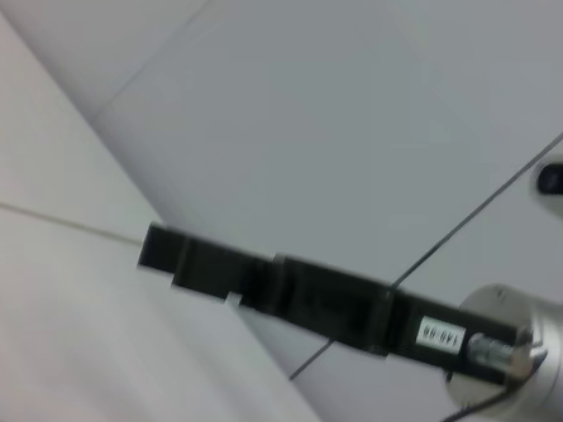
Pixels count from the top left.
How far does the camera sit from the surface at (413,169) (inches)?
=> 31.3 in.
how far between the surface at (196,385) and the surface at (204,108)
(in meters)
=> 0.398 m.
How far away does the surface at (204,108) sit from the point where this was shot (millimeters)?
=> 872 mm.
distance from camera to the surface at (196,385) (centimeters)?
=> 56.0 cm.
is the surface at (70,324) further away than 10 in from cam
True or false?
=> True.
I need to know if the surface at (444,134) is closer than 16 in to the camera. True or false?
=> False.
